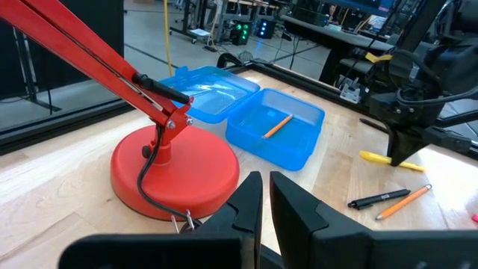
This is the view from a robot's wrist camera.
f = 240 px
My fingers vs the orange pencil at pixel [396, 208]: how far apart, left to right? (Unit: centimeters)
right by 21.0

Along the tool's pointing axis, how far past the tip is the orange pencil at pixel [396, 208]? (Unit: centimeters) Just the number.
18.9

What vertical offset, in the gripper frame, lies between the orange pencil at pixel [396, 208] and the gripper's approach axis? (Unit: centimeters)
down by 15.6

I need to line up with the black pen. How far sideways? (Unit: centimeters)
right by 15.1

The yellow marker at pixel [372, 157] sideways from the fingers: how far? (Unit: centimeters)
right by 23.3

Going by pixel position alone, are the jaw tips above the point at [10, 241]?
yes

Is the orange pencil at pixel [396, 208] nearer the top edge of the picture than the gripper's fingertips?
no

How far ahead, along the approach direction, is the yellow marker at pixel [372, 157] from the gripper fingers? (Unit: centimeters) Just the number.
31.1

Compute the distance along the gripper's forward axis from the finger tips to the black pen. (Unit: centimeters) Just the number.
17.7

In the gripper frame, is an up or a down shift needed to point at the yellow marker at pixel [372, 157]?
down

